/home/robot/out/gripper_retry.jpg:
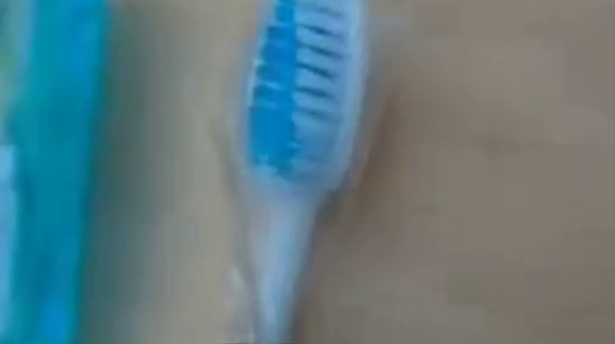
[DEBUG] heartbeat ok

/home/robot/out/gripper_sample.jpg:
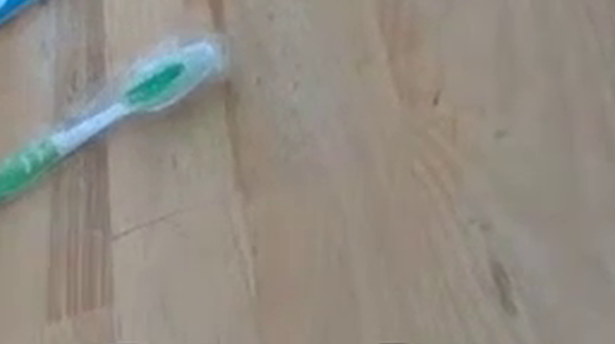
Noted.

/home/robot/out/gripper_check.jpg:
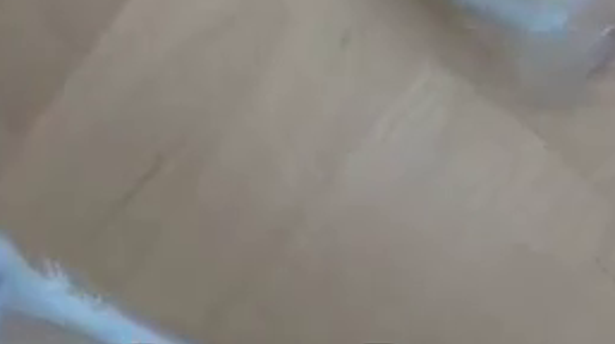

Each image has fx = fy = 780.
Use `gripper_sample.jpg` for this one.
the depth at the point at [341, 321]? The point at [341, 321] sits 0.191 metres from the camera.
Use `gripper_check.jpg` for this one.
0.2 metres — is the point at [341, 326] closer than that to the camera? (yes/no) Yes
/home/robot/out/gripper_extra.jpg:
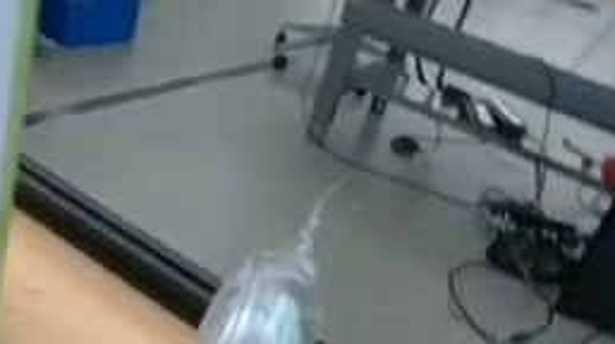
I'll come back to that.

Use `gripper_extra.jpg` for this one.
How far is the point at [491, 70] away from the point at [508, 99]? The Euclidean distance from the point at [491, 70] to the point at [508, 99] measures 0.420 metres.
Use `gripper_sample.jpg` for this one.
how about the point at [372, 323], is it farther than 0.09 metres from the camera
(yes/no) Yes
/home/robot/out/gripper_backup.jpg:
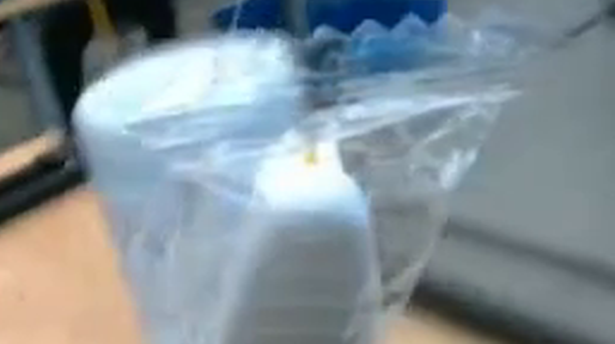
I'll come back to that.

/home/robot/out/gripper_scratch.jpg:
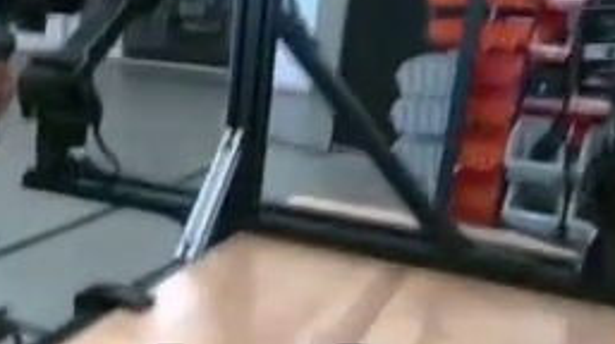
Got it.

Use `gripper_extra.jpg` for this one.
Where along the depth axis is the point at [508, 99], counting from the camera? Seen from the camera, the point at [508, 99] lies at a depth of 2.915 metres.
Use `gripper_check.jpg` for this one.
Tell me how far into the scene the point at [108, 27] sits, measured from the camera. The picture puts the point at [108, 27] at a depth of 0.133 metres.
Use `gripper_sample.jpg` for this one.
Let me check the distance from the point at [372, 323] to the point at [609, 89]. The distance of the point at [372, 323] from the point at [609, 89] is about 0.074 metres.
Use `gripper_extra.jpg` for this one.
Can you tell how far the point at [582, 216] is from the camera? The point at [582, 216] sits 2.647 metres from the camera.
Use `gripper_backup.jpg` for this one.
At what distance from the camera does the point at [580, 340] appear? The point at [580, 340] appears at a camera distance of 0.455 metres.
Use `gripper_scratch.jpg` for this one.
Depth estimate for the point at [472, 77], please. The picture puts the point at [472, 77] at a depth of 2.715 metres.
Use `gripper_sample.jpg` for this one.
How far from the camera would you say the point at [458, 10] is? From the lens, the point at [458, 10] is about 0.211 metres away.
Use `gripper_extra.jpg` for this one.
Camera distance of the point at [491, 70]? The depth of the point at [491, 70] is 2.525 metres.
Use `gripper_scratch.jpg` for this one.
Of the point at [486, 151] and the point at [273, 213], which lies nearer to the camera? Depth-wise, of the point at [486, 151] and the point at [273, 213], the nearer is the point at [273, 213].
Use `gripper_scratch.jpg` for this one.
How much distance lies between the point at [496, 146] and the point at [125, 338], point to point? A string stretched from the point at [496, 146] to the point at [125, 338] would measure 2.283 metres.
